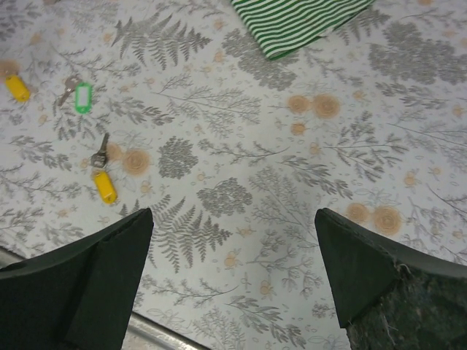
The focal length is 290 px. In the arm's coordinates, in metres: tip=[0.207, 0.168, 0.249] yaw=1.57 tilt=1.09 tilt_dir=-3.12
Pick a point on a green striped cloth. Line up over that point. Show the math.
Green striped cloth: pixel (282, 25)
Going straight down, the gripper lands at: (243, 230)
Gap right in the picture ≈ 0.061 m
Gap up in the picture ≈ 0.311 m
Picture right, in the arm's axes = (cos(yaw), sin(yaw)) = (cos(1.57), sin(1.57)) = (0.001, 1.000)
Picture up, in the arm's axes = (-sin(yaw), cos(yaw)) = (-1.000, 0.001)
Move = gap right × picture right + gap up × picture up = 0.061 × (0.001, 1.000) + 0.311 × (-1.000, 0.001) = (-0.311, 0.061) m
Goal = tip + move = (0.207, 0.168) + (-0.311, 0.061) = (-0.104, 0.229) m
Distance to move = √((-0.311)² + 0.061²) = 0.317 m
Lined up before the move (within 0.02 m)? 0.317 ≥ 0.02, so no
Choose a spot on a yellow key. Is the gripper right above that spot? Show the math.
Yellow key: pixel (103, 181)
Going straight down, the gripper lands at: (243, 230)
Gap right in the picture ≈ -0.197 m
Gap up in the picture ≈ 0.066 m
Picture right, in the arm's axes = (cos(yaw), sin(yaw)) = (cos(1.57), sin(1.57)) = (0.001, 1.000)
Picture up, in the arm's axes = (-sin(yaw), cos(yaw)) = (-1.000, 0.001)
Move = gap right × picture right + gap up × picture up = -0.197 × (0.001, 1.000) + 0.066 × (-1.000, 0.001) = (-0.066, -0.197) m
Goal = tip + move = (0.207, 0.168) + (-0.066, -0.197) = (0.141, -0.029) m
Distance to move = √((-0.066)² + (-0.197)²) = 0.208 m
Lined up (within 0.02 m)? 0.208 ≥ 0.02, so no
